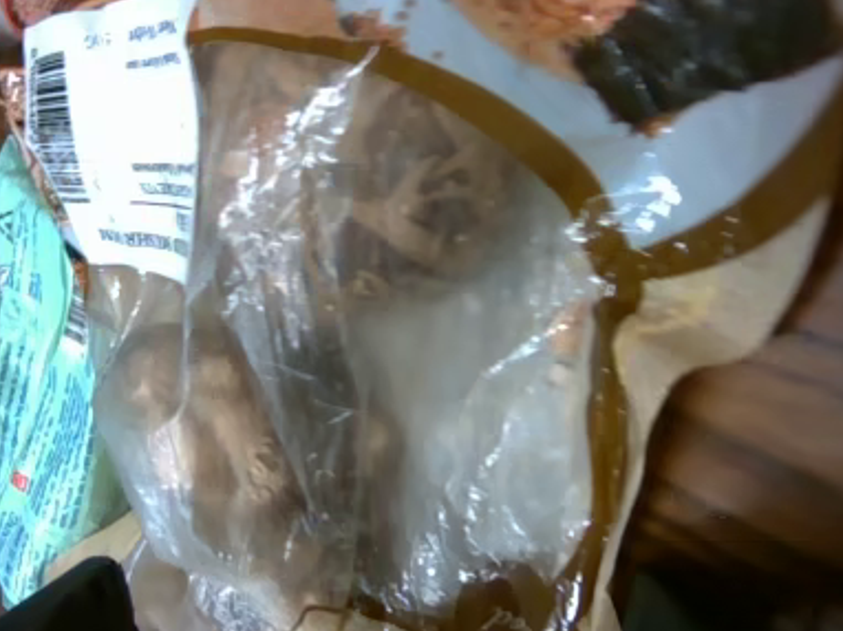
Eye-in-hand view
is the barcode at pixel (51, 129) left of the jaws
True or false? true
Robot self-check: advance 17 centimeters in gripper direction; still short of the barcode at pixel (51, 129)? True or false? false
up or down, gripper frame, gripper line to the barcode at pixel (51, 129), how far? 5.0 centimeters up
